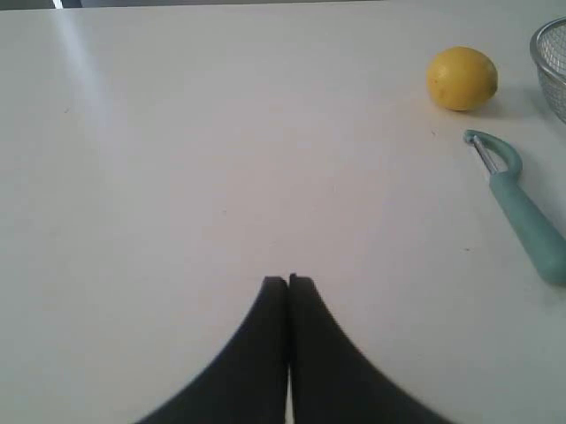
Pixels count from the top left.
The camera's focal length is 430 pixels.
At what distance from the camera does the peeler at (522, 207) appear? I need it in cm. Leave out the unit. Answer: 30.4
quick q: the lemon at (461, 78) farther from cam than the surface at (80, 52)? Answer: No.
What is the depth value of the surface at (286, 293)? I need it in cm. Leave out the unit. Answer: 10.6
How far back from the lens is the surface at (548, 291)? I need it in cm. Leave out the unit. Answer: 26.7
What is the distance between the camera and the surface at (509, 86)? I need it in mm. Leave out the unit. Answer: 459
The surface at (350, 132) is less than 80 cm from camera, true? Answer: Yes.
